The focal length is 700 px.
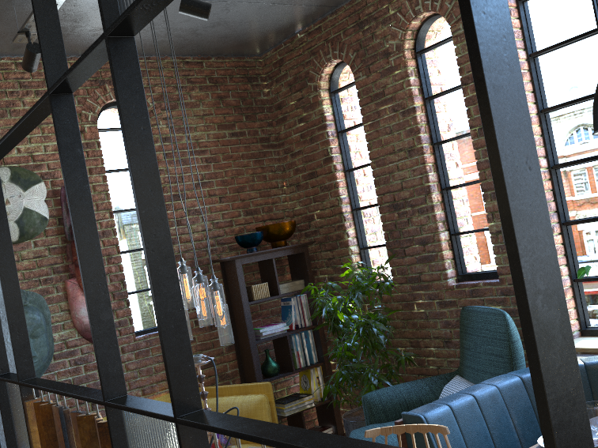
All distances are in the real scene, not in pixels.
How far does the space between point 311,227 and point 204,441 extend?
15.1 ft

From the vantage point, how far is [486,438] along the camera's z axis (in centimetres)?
324

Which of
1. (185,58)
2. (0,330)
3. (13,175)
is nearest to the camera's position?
(0,330)

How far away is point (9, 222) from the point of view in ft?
14.7

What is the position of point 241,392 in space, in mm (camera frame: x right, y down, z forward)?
(-406, 1198, 4926)

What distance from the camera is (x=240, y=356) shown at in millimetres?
5371

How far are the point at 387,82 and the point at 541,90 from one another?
3.41 ft

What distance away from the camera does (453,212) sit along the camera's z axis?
4.72 metres

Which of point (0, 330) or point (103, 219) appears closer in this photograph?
point (0, 330)

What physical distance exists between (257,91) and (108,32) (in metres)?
4.84

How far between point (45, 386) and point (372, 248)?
12.5ft

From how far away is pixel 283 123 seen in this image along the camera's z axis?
231 inches

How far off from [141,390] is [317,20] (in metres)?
3.06

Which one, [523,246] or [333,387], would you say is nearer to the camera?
[523,246]

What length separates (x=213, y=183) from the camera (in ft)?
18.3

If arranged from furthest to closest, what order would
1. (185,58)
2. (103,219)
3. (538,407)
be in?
(185,58)
(103,219)
(538,407)

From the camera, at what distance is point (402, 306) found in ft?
16.5

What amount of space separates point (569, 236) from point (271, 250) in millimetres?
2147

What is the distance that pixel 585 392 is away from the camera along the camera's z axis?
11.5 feet

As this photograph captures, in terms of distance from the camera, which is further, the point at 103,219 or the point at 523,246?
the point at 103,219

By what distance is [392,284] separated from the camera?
4.57 m

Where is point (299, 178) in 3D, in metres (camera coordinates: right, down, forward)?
(0.00, -0.38, 5.79)

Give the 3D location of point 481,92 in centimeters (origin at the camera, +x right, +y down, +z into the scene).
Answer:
(15, -11, 58)
